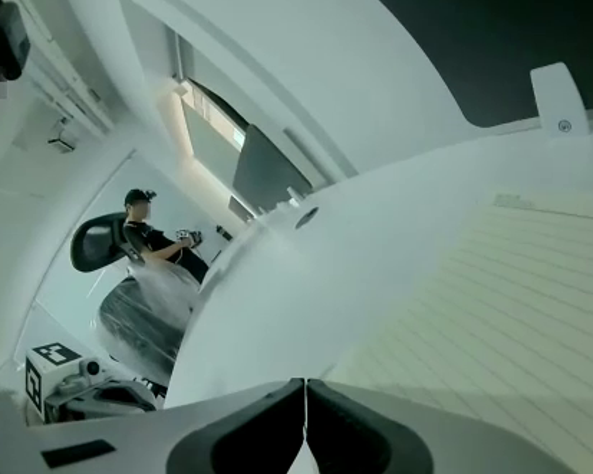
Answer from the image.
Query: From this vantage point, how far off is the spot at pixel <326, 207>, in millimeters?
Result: 436 mm
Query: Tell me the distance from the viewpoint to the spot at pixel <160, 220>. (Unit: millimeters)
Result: 2412 mm
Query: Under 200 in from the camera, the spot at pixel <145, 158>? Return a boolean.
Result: true
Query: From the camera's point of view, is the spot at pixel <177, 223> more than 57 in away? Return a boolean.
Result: true
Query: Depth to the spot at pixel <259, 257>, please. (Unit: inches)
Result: 22.1 in
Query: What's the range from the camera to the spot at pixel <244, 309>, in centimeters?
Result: 37.1 cm
